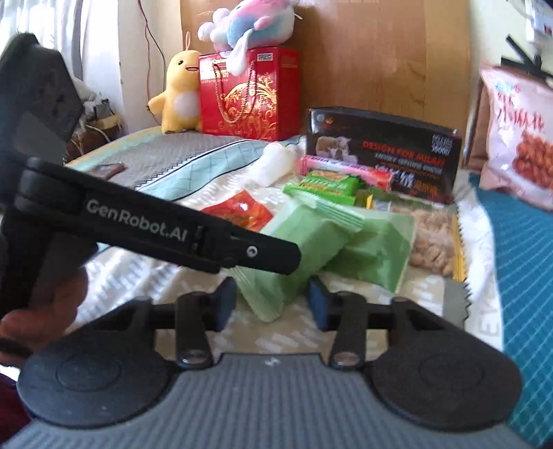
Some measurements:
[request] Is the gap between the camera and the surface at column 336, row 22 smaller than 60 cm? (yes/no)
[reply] yes
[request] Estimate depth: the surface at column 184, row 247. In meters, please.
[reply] 0.087 m
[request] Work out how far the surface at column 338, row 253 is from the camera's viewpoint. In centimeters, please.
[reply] 16.2 cm
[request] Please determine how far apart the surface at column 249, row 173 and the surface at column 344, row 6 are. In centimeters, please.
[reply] 41.4 cm
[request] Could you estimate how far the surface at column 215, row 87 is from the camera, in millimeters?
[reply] 506 mm
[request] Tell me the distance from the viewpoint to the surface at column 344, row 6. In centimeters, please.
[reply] 36.4 cm
